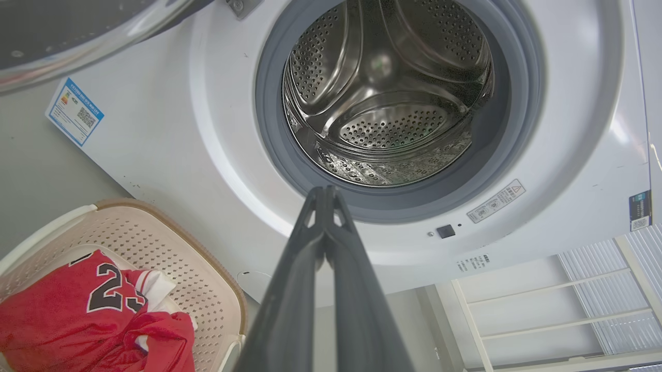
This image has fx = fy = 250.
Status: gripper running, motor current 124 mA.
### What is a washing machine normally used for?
It is used for washing clothes and other laundry.

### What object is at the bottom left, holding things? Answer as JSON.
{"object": "laundry basket"}

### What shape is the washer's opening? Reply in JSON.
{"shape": "round"}

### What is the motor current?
The motor current is 124 mA.

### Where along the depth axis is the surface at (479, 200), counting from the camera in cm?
36.3 cm.

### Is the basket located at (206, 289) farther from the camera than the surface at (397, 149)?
No.

